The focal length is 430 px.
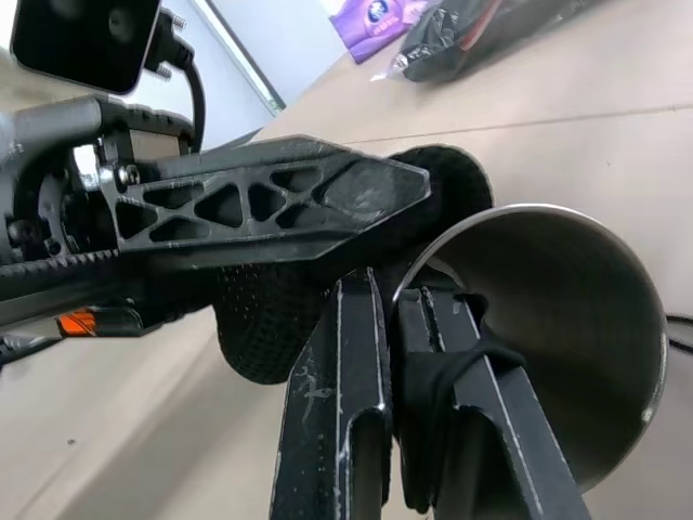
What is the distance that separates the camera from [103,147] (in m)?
0.111

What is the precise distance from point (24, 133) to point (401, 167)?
0.098 meters

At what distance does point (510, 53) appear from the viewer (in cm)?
32.3

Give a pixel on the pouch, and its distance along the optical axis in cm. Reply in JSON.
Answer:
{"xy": [266, 320], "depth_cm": 11.3}

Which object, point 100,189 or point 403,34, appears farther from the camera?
point 403,34

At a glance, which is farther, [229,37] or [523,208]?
[229,37]

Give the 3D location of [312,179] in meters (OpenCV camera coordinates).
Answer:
(-0.006, -0.017, 0.090)

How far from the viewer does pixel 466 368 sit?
61mm

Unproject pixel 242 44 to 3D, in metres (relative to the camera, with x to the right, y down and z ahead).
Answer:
(-0.214, -0.464, 0.916)

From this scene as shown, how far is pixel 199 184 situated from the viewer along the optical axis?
0.327 ft

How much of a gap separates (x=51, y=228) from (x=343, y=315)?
0.086m

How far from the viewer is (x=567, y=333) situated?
10.6 centimetres

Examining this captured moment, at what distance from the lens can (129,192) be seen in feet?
0.341

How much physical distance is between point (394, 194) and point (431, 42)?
276mm

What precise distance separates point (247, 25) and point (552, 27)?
0.738 meters

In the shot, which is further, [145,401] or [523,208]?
[145,401]

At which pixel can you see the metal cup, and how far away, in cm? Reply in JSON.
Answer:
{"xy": [563, 326], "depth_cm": 10.8}

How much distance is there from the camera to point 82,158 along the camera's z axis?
112 mm

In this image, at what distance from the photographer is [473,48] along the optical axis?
306mm
